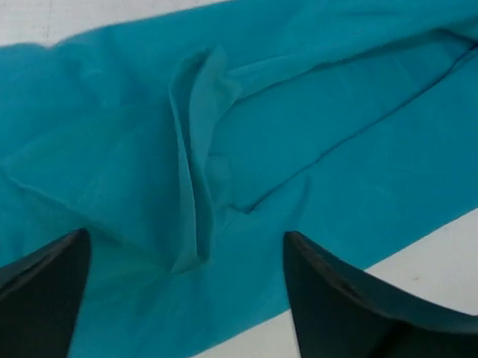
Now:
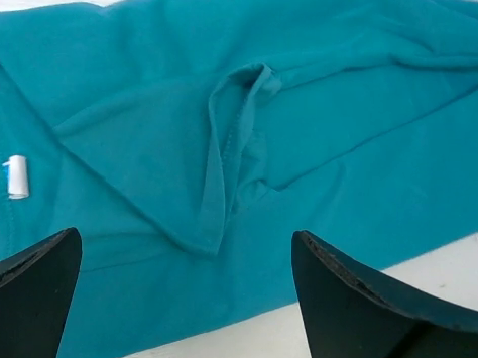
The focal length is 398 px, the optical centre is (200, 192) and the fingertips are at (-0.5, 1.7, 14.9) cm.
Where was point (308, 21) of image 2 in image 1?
[262, 31]
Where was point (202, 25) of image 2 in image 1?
[153, 51]
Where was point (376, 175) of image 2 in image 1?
[343, 183]
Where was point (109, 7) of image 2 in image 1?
[54, 46]
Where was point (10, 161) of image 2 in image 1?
out of view
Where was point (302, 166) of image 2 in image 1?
[268, 185]
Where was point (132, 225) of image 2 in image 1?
[107, 257]
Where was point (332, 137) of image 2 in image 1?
[296, 150]
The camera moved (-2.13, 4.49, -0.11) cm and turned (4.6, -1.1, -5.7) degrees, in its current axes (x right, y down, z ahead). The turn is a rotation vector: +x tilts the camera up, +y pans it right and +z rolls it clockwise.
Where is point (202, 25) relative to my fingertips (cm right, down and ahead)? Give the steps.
Same point in image 1: (153, 51)
Lens distortion: small
Corrected for the turn = (153, 51) rotated by (-4.6, 1.1, 5.7) degrees = (174, 83)
Shift in y = 83 - 25 = 58 px
Pixels from centre = 83 - 192 = -109 px
Depth = (focal length * move down - pixels from centre * move ahead) / shift = (398 * 4.49 - (-109) * (-0.11)) / 58 = (1787.02 - 11.99) / 58 = 1775.03 / 58 = 30.6 cm
Right of the camera = (x - centre x) * depth / focal length = (202 - 200) * 30.6 / 398 = 0.2 cm
Down from the camera = (y - centre y) * depth / focal length = (25 - 192) * 30.6 / 398 = -12.8 cm
Offset = (right, down, depth) - fingertips = (0.2, -12.8, 30.6) - (-0.5, 1.7, 14.9) = (0.7, -14.5, 15.7) cm
If I closed now, would that point be between the fingertips? no
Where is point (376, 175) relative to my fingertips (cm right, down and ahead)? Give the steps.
Same point in image 1: (343, 183)
Lens distortion: small
Corrected for the turn = (343, 183) rotated by (-4.6, 1.1, 5.7) degrees = (351, 230)
Shift in y = 230 - 175 = 55 px
Pixels from centre = 230 - 192 = 38 px
Depth = (focal length * move down - pixels from centre * move ahead) / shift = (398 * 4.49 - 38 * (-0.11)) / 55 = (1787.02 - (-4.18)) / 55 = 1791.2 / 55 = 32.6 cm
Right of the camera ~ 14.5 cm
Down from the camera ~ -1.3 cm
Offset = (right, down, depth) - fingertips = (14.5, -1.3, 32.6) - (-0.5, 1.7, 14.9) = (15.0, -3.0, 17.7) cm
If I closed now, would that point be between the fingertips? no
